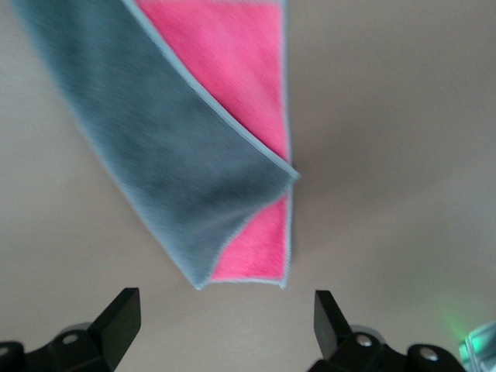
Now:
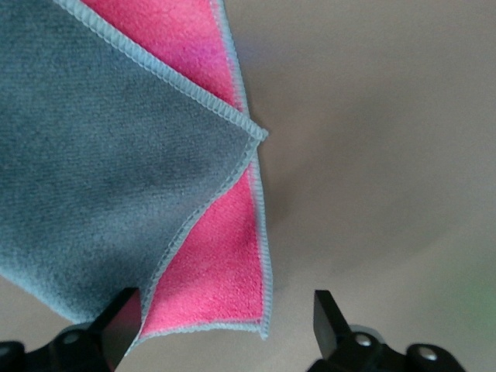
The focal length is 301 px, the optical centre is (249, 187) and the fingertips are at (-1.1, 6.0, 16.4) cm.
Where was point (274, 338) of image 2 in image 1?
[289, 288]
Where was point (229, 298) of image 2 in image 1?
[261, 264]
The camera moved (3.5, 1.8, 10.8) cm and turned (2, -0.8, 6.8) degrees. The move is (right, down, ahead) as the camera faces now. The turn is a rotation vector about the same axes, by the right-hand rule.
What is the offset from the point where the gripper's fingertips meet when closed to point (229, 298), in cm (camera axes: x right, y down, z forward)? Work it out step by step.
In image 1: (261, 264)
Lens distortion: small
Corrected for the turn = (261, 264) rotated by (-2, 0.8, -6.8) degrees = (275, 273)
Parallax in x = 275 - 229 = 46 px
Pixels from centre = 275 - 249 = 26 px
Depth = (focal length · move right - pixels from centre · move ahead) / parallax = (301 · 3.5 - 26 · 10.8) / 46 = (1053.5 - 280.8) / 46 = 772.7 / 46 = 16.8 cm
Right of the camera = (x - centre x) · depth / focal length = (229 - 249) · 16.8 / 301 = -1.1 cm
Down from the camera = (y - centre y) · depth / focal length = (298 - 187) · 16.8 / 301 = 6.2 cm
Offset = (right, down, depth) - fingertips = (-1.1, 6.2, 16.8) - (-1.1, 6.0, 16.4) = (0.0, 0.2, 0.4) cm
Between the fingers? yes
